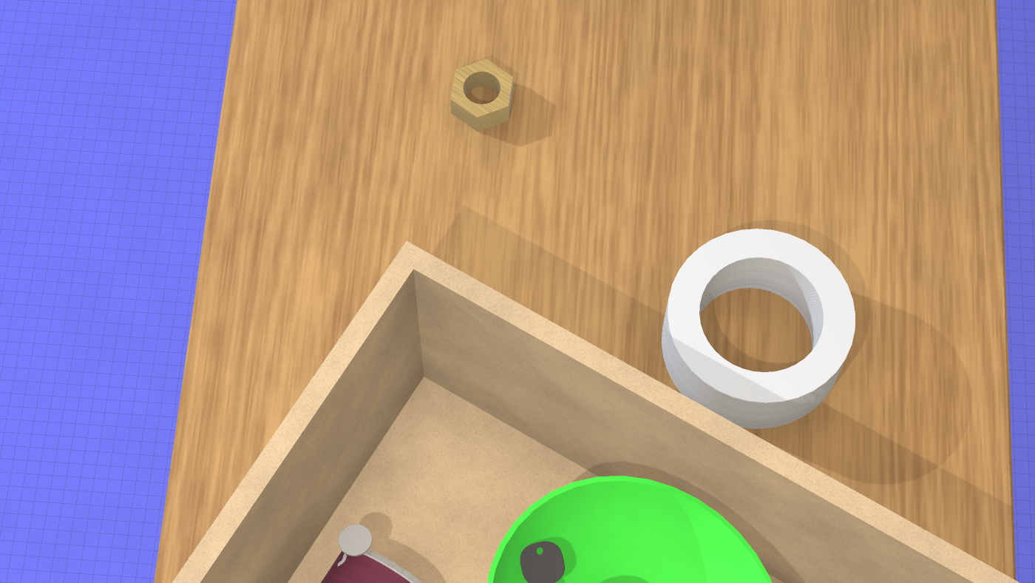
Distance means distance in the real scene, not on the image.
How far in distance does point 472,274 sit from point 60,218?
104.7cm

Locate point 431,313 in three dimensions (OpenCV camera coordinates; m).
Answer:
(-0.049, 0.012, 1.123)

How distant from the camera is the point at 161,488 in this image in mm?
2068

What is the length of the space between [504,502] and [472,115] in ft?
0.852

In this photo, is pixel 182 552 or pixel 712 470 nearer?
pixel 712 470

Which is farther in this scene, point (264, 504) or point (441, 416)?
point (441, 416)

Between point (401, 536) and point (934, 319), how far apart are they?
1.201ft

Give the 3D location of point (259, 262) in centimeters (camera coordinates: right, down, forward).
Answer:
(-16.6, -1.9, 126.4)

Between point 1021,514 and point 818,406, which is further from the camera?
point 1021,514

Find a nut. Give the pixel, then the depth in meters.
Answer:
[481,78], 1.307 meters

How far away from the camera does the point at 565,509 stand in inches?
42.54

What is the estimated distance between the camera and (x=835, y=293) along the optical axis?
1.207 m

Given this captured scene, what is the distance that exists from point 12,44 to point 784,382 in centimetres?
136.6

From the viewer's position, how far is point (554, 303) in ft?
4.117

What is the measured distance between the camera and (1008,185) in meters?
2.218

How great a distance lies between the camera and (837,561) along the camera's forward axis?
3.600 ft

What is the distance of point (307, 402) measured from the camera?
1.047 metres

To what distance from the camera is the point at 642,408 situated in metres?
1.063
